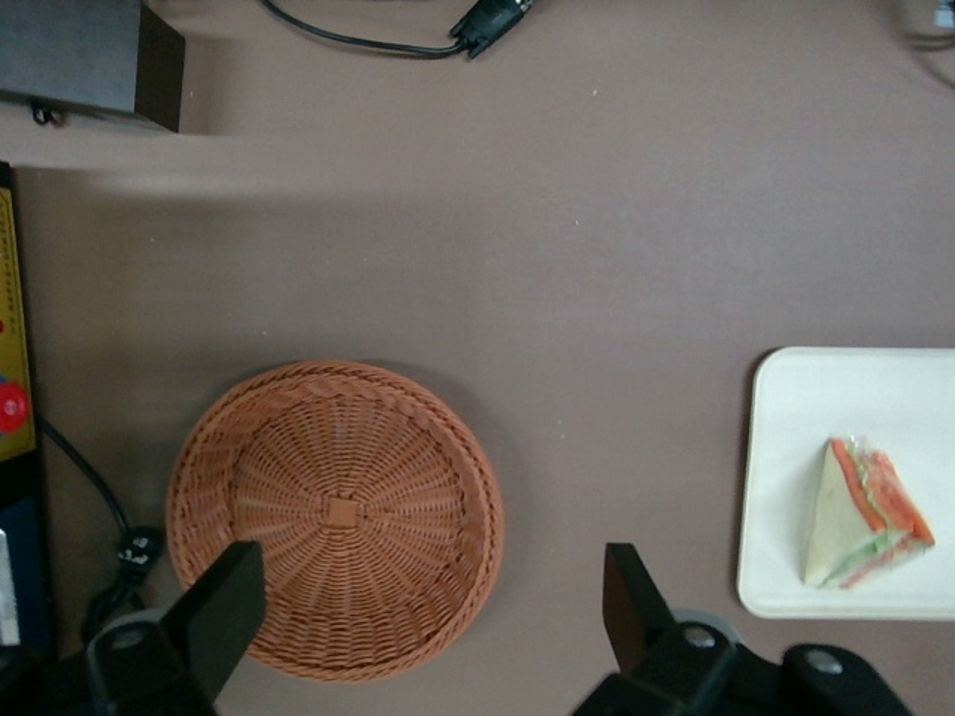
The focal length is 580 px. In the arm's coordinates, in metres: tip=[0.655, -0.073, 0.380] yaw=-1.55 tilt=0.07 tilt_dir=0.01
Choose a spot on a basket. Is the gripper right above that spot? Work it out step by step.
Basket: pixel (336, 515)
Spot straight below the gripper: (466, 382)
Error right in the image ≈ -0.122 m
Error up in the image ≈ -0.120 m
Image right, in the arm's axes = (cos(yaw), sin(yaw)) = (cos(-1.55), sin(-1.55)) = (0.021, -1.000)
Image up, in the arm's axes = (-sin(yaw), cos(yaw)) = (1.000, 0.021)
Move = error right × image right + error up × image up = -0.122 × (0.021, -1.000) + (-0.120) × (1.000, 0.021) = (-0.123, 0.119) m
Goal = tip + move = (0.655, -0.073) + (-0.123, 0.119) = (0.532, 0.046) m
Distance to move = √((-0.123)² + 0.119²) = 0.171 m
Lined up (within 0.02 m)? 0.171 ≥ 0.02, so no
